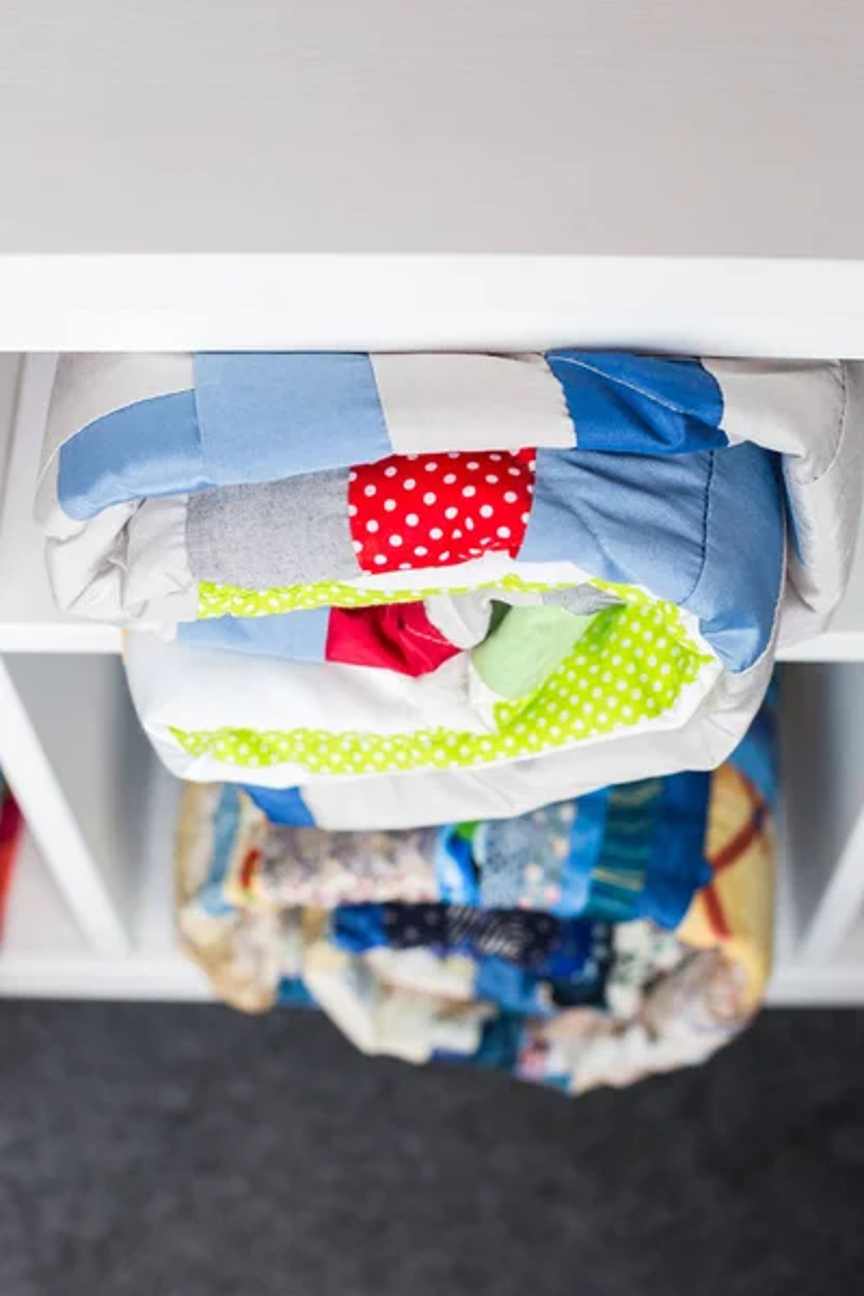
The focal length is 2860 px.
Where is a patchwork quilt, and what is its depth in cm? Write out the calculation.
Position in the image: (502, 921)
Edges: (178, 916), (770, 921)
Size in the image = sqrt((770 - 178)^2 + (921 - 916)^2) = 592 px
Physical size ≈ 40.3 cm
Depth = focal length * physical size / size in the image = 2860 * 40.3 / 592 = 194.7 cm
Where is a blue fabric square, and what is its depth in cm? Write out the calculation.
Position in the image: (286, 413)
Edges: (199, 415), (383, 413)
Size in the image = sqrt((383 - 199)^2 + (415 - 413)^2) = 184 px
Physical size ≈ 8.8 cm
Depth = focal length * physical size / size in the image = 2860 * 8.8 / 184 = 136.8 cm
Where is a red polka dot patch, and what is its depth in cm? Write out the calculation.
Position in the image: (439, 508)
Edges: (351, 525), (532, 491)
Size in the image = sqrt((532 - 351)^2 + (525 - 491)^2) = 184 px
Physical size ≈ 9.2 cm
Depth = focal length * physical size / size in the image = 2860 * 9.2 / 184 = 143.0 cm
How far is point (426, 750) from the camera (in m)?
1.664
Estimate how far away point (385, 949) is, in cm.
198.1
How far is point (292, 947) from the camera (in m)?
1.982
